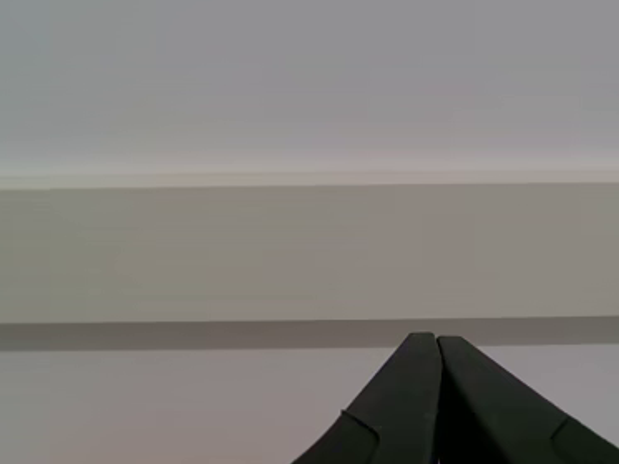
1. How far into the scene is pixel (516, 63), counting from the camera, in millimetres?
418 mm.
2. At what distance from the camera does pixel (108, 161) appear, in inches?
18.6 in.
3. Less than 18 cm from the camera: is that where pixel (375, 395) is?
Yes.
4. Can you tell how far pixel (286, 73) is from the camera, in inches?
17.1 in.
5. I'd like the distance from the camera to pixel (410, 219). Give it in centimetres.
45.0 cm.
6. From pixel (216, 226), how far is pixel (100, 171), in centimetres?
9.1 cm.
